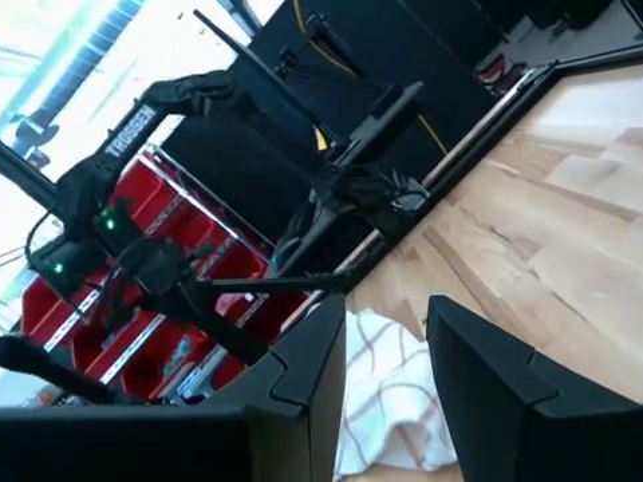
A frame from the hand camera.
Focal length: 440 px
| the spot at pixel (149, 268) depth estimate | 625 mm |
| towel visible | Yes |
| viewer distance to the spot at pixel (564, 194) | 454 mm |
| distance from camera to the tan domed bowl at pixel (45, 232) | Not found |
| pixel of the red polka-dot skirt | Not in the image |
